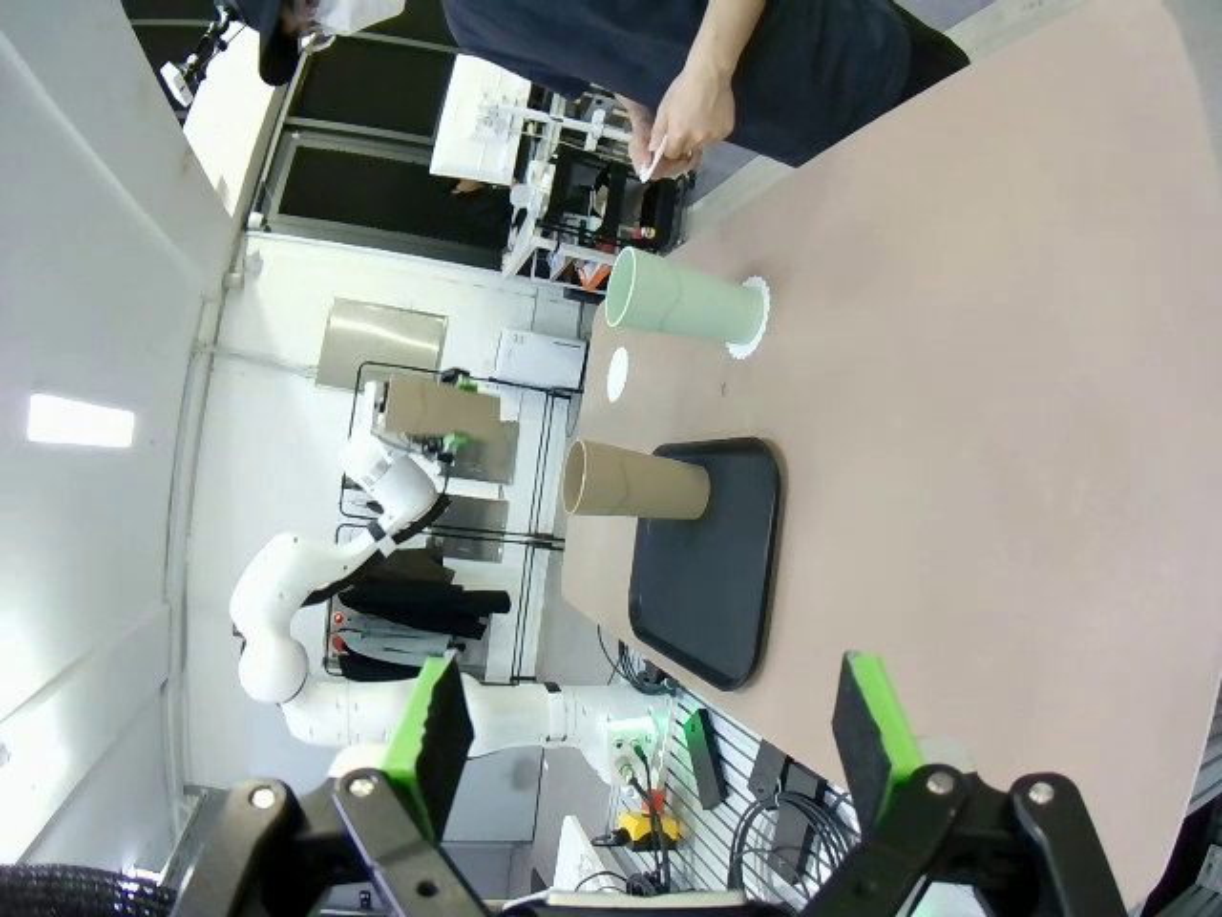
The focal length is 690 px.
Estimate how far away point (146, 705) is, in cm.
350.8
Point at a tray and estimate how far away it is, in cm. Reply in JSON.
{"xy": [711, 574], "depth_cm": 76.9}
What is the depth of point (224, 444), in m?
4.071
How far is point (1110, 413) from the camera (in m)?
0.327
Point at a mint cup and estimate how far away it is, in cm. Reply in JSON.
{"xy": [680, 304], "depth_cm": 68.9}
